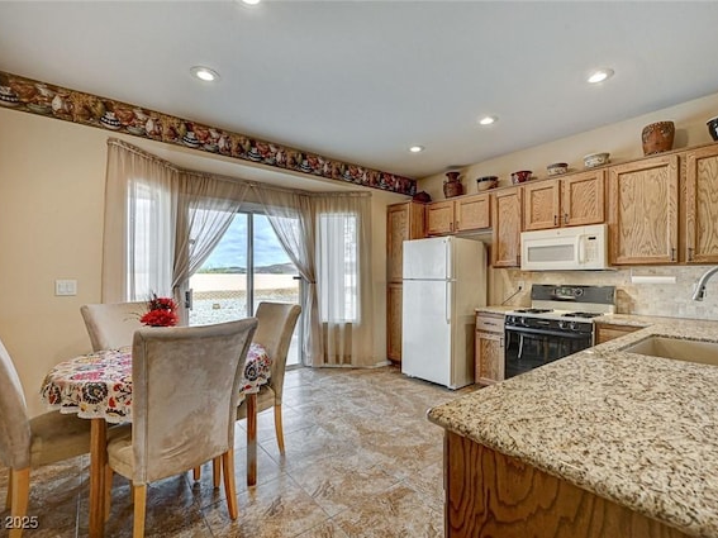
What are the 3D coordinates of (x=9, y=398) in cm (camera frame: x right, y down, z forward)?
(-152, 56, 155)

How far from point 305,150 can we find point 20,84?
2228 mm

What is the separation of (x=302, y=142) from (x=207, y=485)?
3.05 meters

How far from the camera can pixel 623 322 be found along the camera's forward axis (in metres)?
2.61

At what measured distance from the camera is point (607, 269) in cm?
296

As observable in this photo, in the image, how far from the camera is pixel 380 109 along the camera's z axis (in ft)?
9.36

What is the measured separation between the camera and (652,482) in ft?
1.72

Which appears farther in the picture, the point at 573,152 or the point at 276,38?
the point at 573,152

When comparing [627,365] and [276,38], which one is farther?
[276,38]

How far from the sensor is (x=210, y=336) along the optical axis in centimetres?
155

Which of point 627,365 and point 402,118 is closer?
point 627,365

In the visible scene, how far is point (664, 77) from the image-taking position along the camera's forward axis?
91.2 inches

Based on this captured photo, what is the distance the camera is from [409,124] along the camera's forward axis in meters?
3.13

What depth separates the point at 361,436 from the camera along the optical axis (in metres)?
2.66

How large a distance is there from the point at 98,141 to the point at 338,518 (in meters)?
3.14

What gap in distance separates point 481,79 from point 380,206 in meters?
2.40

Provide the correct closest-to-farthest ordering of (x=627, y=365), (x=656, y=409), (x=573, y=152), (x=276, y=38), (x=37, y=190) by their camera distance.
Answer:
(x=656, y=409) < (x=627, y=365) < (x=276, y=38) < (x=37, y=190) < (x=573, y=152)

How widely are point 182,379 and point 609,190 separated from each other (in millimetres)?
3437

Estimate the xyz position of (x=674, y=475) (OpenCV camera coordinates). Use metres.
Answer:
(0.52, 0.34, 0.54)

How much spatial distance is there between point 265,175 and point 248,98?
1.13 m

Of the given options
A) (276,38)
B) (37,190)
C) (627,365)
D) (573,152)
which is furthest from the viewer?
(573,152)

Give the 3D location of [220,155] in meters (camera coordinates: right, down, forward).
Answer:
(-1.31, -1.09, 3.32)

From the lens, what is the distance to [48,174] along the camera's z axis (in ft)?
8.45
